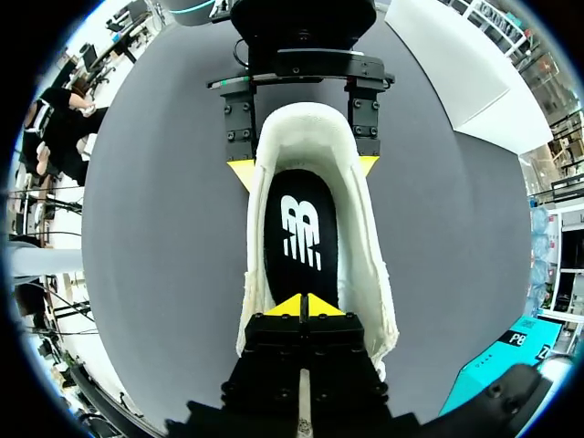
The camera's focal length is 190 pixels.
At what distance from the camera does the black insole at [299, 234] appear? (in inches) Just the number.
5.6
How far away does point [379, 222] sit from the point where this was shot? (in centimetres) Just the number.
18.9
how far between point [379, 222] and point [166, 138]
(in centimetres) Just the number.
28.6
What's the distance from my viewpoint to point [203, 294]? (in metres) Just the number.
0.175
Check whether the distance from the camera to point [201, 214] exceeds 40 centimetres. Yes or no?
No.
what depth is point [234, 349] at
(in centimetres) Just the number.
17.2
